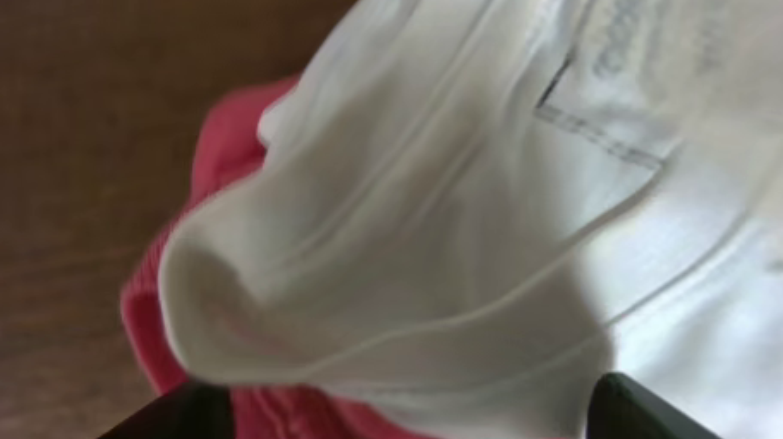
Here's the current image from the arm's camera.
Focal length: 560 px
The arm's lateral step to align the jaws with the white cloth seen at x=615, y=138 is 3.4 cm right.
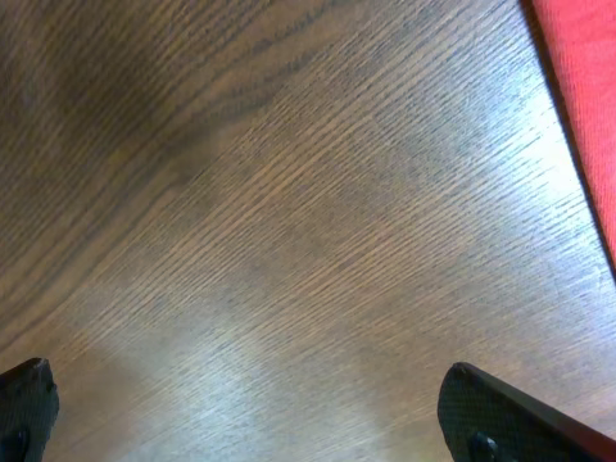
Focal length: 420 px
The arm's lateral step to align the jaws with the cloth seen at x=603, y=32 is 10.7 cm right.
